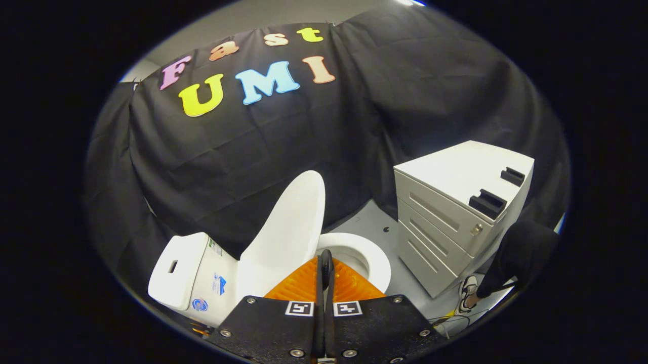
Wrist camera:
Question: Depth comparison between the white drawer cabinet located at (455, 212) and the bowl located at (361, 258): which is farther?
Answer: bowl

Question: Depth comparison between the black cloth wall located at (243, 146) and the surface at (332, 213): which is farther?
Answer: surface at (332, 213)

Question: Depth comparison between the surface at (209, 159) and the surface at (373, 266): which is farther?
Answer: surface at (209, 159)

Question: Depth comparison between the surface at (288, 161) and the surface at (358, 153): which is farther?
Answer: surface at (358, 153)

